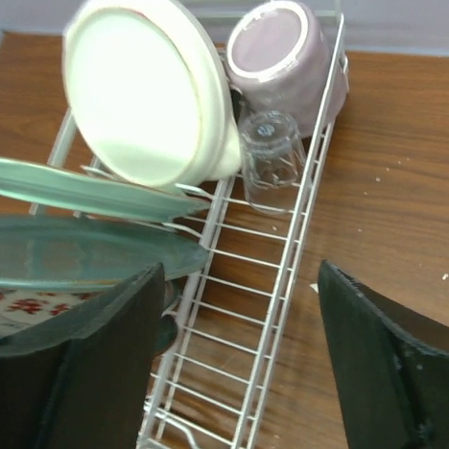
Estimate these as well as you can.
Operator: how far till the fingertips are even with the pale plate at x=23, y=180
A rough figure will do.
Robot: 0.08 meters
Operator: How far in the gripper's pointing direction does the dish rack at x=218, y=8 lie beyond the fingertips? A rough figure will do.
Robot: 0.29 meters
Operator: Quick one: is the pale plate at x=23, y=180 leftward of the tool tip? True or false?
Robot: True
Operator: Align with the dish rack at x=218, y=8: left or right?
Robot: Left
